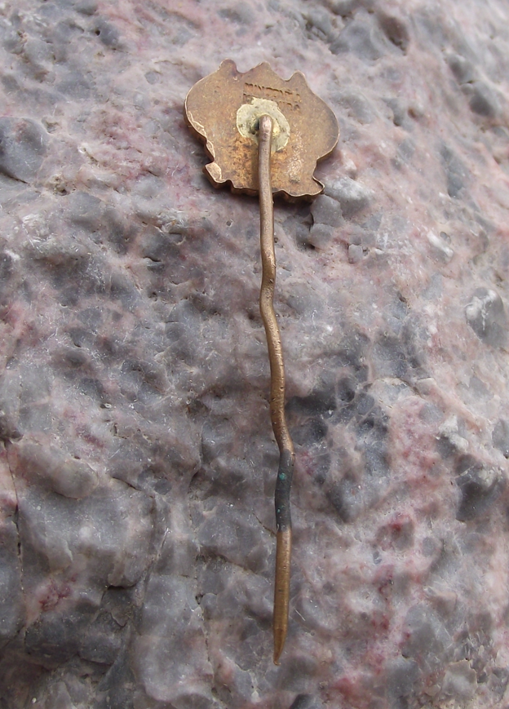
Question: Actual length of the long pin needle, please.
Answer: around 4.9 cm

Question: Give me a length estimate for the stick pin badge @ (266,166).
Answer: around 6.0 cm

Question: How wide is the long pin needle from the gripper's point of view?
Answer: around 0.1 cm

